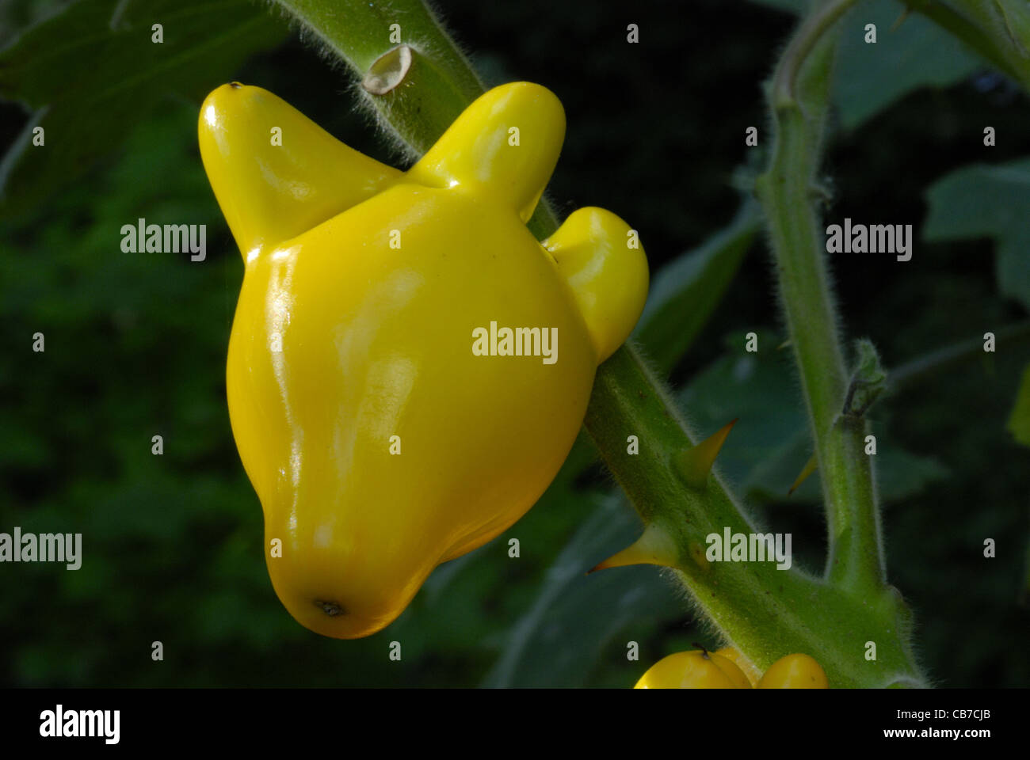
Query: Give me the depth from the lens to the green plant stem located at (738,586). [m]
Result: about 0.202 metres
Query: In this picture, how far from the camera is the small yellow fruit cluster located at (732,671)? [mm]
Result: about 203 millimetres
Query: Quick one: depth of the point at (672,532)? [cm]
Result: about 20.0 centimetres
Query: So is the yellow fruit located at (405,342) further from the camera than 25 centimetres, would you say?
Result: nope
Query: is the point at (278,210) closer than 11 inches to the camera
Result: yep
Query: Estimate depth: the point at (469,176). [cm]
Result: about 19.6 centimetres
